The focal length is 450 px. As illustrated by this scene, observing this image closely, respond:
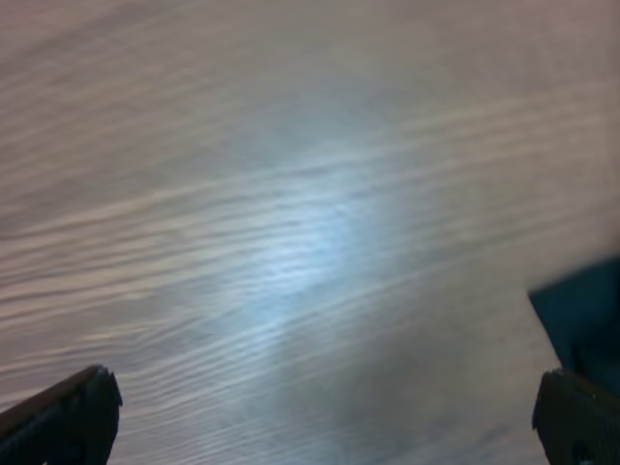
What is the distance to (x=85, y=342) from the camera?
24.7cm

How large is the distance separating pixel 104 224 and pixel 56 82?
0.09m

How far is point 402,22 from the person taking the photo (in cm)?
25.6

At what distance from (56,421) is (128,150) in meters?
0.21

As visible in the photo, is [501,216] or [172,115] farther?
[172,115]

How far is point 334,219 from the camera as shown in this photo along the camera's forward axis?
0.24m

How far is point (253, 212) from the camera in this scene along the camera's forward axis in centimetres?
24.9

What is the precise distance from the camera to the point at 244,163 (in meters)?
0.25

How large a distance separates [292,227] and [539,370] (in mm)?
148

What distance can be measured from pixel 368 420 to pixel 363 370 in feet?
0.08

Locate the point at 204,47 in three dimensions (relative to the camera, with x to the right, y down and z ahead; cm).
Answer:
(-6.2, -10.9, 26.4)

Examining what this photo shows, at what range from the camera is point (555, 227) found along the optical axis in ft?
0.77

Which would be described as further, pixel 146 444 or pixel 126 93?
pixel 126 93

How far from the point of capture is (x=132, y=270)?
0.25 m

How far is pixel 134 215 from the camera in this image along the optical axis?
254mm

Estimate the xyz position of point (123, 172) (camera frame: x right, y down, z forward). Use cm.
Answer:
(-10.5, -3.4, 25.8)

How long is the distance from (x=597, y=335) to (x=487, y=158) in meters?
0.11

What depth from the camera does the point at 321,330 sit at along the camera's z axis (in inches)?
9.38

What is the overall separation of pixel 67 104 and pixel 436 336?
0.813 ft

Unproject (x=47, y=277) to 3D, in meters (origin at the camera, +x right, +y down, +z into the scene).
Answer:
(-0.145, 0.025, 0.254)

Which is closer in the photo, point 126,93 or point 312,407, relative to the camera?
point 312,407
